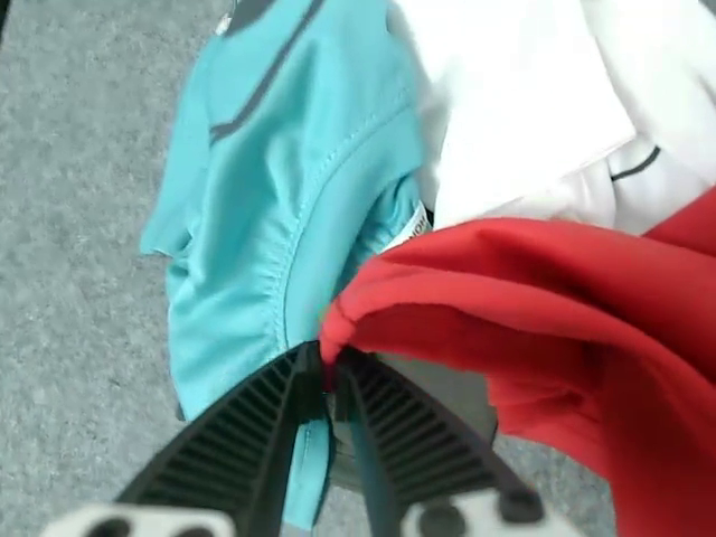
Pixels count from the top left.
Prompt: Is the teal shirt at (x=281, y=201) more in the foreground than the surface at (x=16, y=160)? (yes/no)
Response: Yes.

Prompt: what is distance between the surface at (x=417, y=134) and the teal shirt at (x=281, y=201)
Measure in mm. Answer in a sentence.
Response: Going straight from the surface at (x=417, y=134) to the teal shirt at (x=281, y=201) covers 54 mm.

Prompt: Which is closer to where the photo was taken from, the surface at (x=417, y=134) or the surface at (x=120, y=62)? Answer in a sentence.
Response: For the surface at (x=417, y=134) versus the surface at (x=120, y=62), closer to the camera is the surface at (x=417, y=134).

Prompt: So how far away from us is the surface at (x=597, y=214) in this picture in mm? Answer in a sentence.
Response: From where the picture was taken, the surface at (x=597, y=214) is about 168 mm away.

